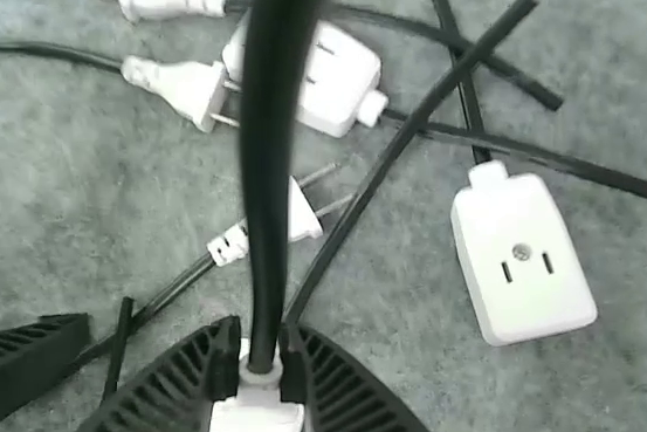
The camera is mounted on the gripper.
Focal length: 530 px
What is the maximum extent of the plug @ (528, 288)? About 2.2 in
